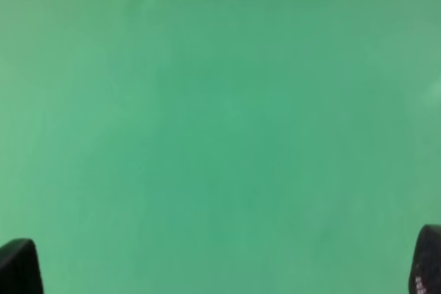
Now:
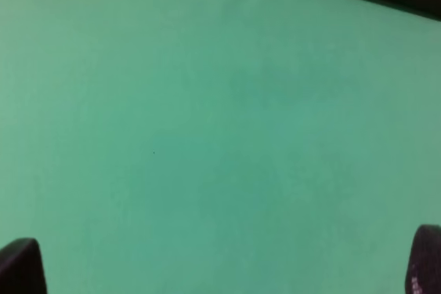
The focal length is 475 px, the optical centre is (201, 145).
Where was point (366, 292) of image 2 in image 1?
[312, 240]
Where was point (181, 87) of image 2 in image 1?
[101, 96]
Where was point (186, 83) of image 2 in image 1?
[105, 91]
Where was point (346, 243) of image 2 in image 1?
[285, 201]
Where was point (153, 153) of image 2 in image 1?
[90, 165]
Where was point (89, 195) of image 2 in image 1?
[37, 222]
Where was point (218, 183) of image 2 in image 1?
[158, 178]
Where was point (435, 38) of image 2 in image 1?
out of view
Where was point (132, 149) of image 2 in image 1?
[68, 167]
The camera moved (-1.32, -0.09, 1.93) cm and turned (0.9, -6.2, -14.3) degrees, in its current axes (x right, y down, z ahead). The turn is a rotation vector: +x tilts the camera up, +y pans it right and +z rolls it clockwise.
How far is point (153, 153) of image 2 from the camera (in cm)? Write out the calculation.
Match in image 1: (90, 165)
Lens distortion: small
With the camera's turn undone = (90, 165) rotated by (-0.9, 6.2, 14.3) degrees = (140, 151)
Parallax in x = 140 - 153 = -13 px
Pixels from centre = 140 - 201 = -61 px
Depth = (focal length · move right - pixels from centre · move ahead) / parallax = (475 · (-1.32) - (-61) · 1.93) / (-13) = (-627 - (-117.73)) / (-13) = -509.27 / (-13) = 39.2 cm
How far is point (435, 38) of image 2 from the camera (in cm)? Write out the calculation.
Match in image 1: out of view, so can't triangulate
Depth by eye ≈ 48.6 cm
